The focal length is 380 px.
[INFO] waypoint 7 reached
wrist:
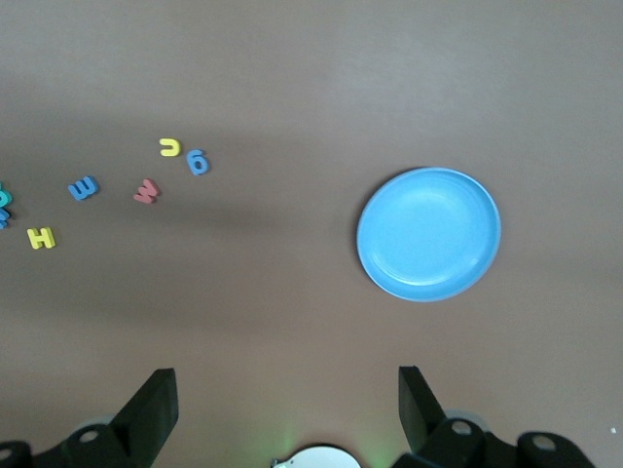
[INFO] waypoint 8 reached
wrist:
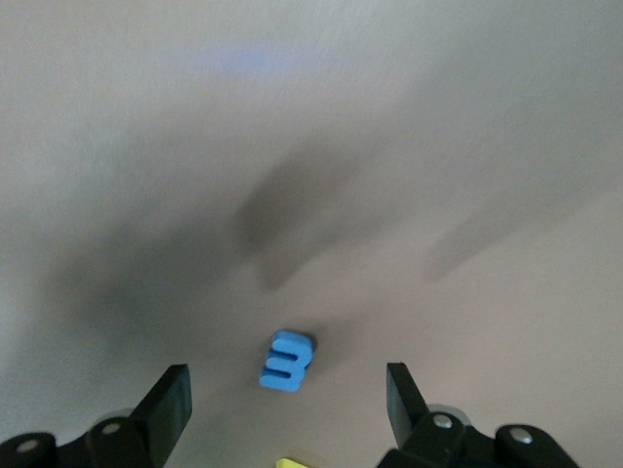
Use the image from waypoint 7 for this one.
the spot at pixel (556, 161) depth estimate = 51.0cm
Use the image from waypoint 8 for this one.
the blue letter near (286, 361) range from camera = 21.4cm
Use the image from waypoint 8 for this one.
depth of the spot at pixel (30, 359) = 21.3cm
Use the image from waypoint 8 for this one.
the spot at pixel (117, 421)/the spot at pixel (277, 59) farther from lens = The spot at pixel (277, 59)
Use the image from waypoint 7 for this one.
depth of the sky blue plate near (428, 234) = 54.2cm
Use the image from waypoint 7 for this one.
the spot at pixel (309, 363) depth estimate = 62.6cm
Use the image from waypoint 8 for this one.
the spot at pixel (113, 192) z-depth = 17.6cm
